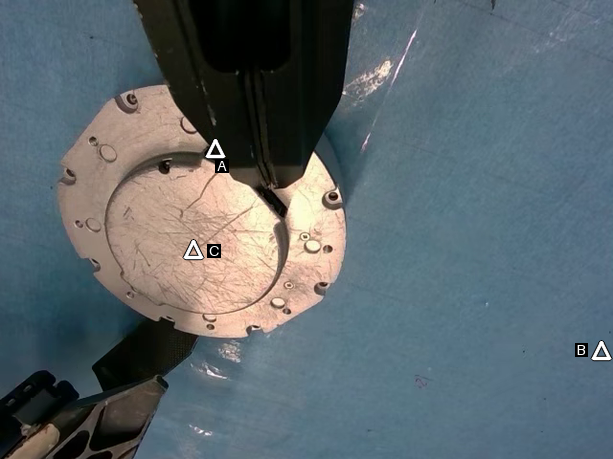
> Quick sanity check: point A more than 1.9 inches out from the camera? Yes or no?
yes
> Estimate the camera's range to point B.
7.6 inches
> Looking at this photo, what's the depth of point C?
4.6 inches
